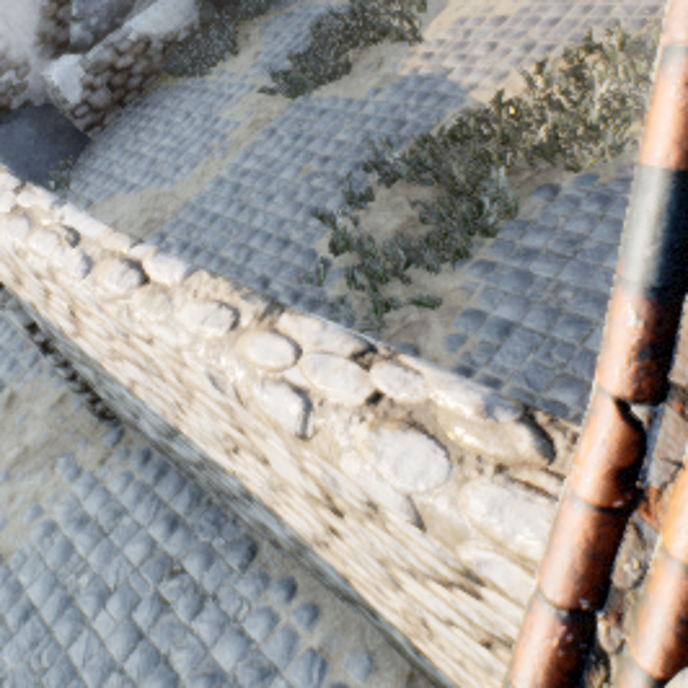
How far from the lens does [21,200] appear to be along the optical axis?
493 cm

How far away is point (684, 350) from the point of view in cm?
172

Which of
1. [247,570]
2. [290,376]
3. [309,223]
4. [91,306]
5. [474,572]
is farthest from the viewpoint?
[309,223]

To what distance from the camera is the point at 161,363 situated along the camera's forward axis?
406 centimetres

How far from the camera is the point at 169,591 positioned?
21.2ft

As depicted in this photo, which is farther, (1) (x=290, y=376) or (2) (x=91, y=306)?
(2) (x=91, y=306)

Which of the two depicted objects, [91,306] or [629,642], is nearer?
[629,642]

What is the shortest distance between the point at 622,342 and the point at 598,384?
11 centimetres

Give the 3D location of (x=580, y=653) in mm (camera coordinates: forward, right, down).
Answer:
(1916, 443, 583)

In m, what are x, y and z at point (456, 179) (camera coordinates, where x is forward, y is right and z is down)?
(7.98, 1.03, -1.59)

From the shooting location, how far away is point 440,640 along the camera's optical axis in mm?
3866

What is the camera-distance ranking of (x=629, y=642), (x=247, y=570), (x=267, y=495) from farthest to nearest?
(x=247, y=570) > (x=267, y=495) > (x=629, y=642)

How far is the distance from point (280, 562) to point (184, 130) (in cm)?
697

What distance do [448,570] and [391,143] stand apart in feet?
22.1

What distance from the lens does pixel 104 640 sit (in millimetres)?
6404

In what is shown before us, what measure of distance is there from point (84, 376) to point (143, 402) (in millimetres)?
1882

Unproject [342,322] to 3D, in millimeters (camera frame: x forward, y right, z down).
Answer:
(7578, -48, -234)

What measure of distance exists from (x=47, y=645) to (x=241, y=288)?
436cm

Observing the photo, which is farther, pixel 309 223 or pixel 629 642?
pixel 309 223

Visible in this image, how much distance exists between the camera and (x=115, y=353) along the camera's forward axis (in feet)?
16.0

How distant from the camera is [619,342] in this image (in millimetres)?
1735

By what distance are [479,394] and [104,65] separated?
11.4m

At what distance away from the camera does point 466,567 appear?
99.2 inches
